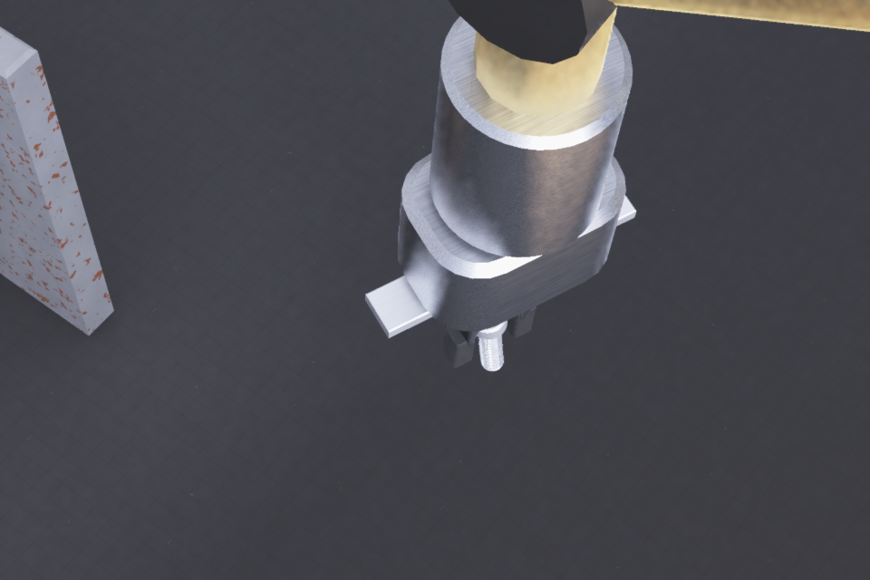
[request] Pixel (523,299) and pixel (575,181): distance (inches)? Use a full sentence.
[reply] Pixel (575,181) lies at a distance from pixel (523,299) of about 3.4 in.
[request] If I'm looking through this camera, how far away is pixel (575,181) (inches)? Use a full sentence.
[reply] The distance from the camera to pixel (575,181) comes out to 24.9 in.
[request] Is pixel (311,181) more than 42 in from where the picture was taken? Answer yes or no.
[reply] yes
